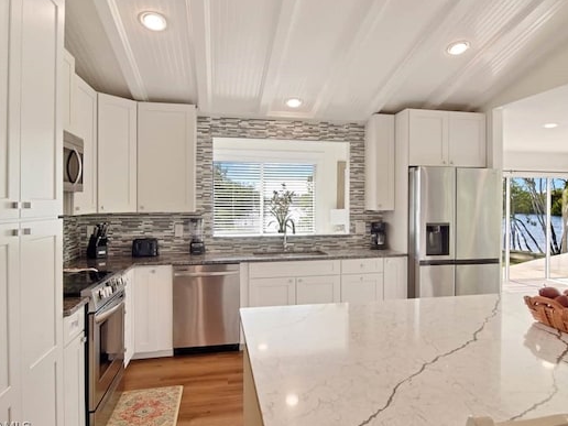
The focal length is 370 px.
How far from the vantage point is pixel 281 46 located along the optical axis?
2890 millimetres

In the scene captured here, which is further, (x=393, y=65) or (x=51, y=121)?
(x=393, y=65)

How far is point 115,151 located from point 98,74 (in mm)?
667

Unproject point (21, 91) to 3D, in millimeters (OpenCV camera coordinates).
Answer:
(-979, -455, 1439)

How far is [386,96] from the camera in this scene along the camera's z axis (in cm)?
364

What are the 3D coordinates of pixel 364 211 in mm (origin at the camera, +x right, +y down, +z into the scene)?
(987, -15, 4423)

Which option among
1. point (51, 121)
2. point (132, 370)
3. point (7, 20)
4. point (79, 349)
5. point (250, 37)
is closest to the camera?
point (7, 20)

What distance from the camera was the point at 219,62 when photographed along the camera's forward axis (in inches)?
123

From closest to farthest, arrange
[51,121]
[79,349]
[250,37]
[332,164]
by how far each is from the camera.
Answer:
[51,121] < [79,349] < [250,37] < [332,164]

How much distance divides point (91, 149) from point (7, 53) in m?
1.90

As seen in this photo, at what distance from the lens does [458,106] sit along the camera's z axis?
396 cm

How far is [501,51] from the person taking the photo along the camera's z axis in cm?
298

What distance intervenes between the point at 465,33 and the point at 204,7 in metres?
1.96

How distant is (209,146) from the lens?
13.5 feet

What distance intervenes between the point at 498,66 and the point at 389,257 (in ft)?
6.78

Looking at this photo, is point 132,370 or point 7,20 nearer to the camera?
point 7,20

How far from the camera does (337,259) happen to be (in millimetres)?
3760

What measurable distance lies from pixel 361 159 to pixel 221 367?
270 centimetres

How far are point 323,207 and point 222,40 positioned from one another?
3163 millimetres

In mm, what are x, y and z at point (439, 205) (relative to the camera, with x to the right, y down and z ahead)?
(1576, -79, 3632)

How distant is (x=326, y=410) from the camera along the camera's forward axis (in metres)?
0.93

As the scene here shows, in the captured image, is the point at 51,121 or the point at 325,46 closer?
the point at 51,121

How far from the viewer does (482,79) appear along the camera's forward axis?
134 inches
